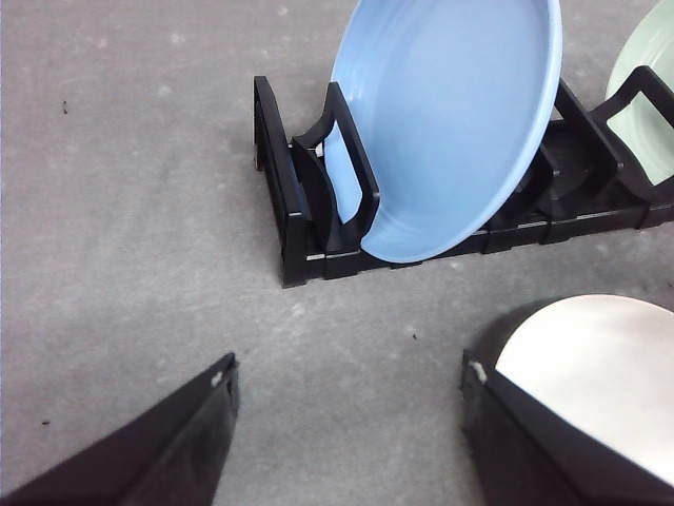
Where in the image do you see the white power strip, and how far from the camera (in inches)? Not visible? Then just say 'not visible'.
not visible

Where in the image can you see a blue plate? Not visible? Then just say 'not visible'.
(453, 127)

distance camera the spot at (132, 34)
Around 17.8 in.

